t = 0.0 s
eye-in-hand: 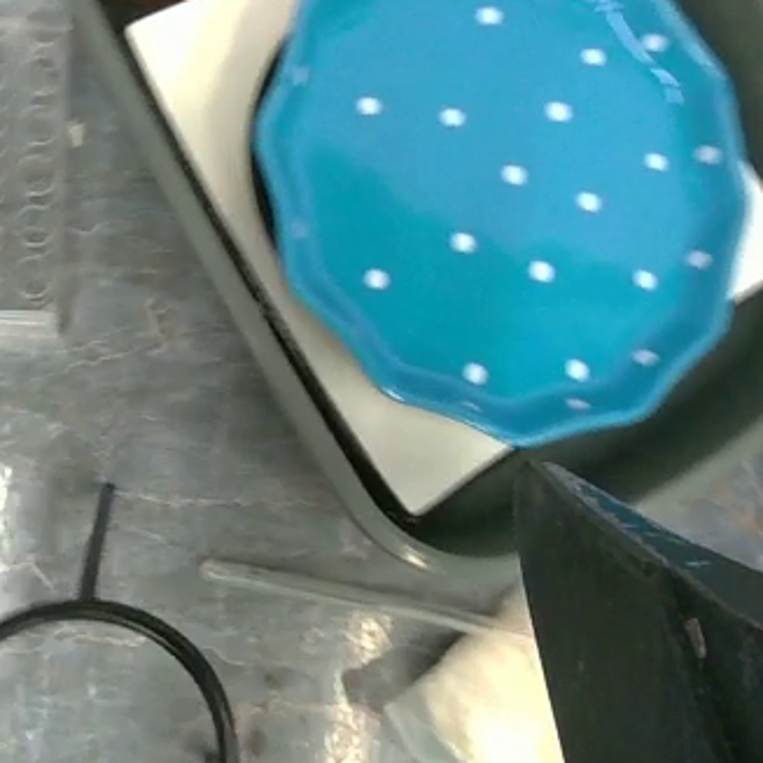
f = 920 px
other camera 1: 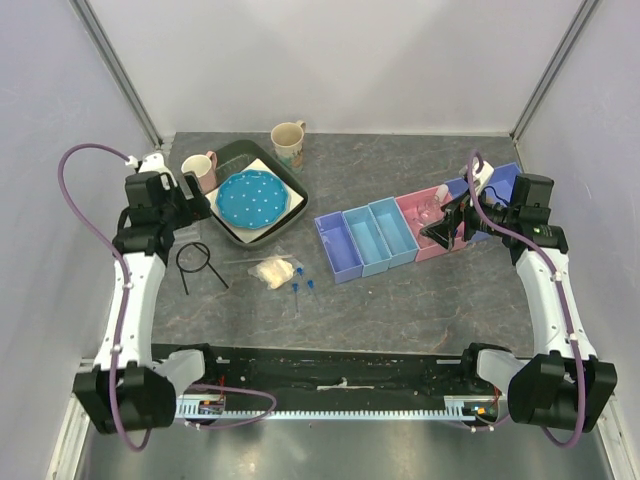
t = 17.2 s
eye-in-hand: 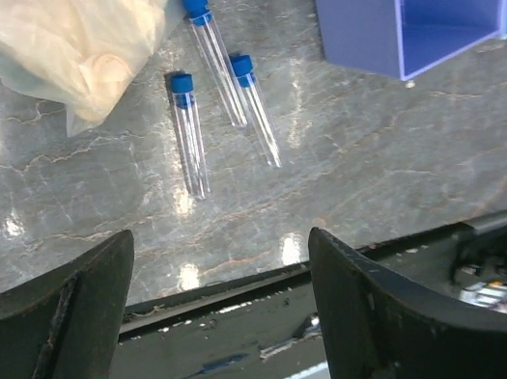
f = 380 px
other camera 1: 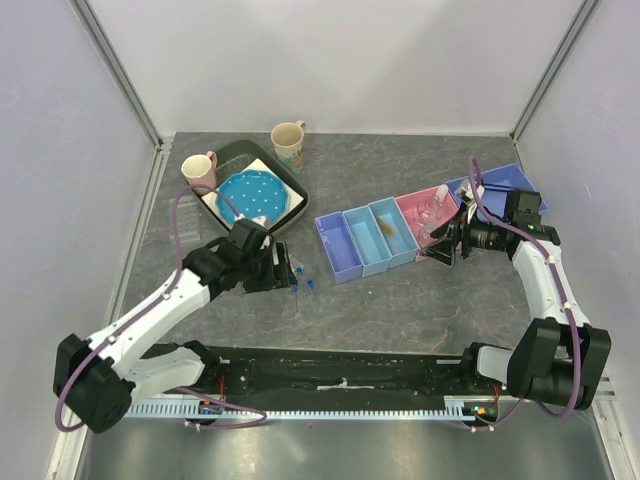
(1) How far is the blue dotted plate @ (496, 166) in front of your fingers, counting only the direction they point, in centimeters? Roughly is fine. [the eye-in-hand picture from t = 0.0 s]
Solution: about 20 cm
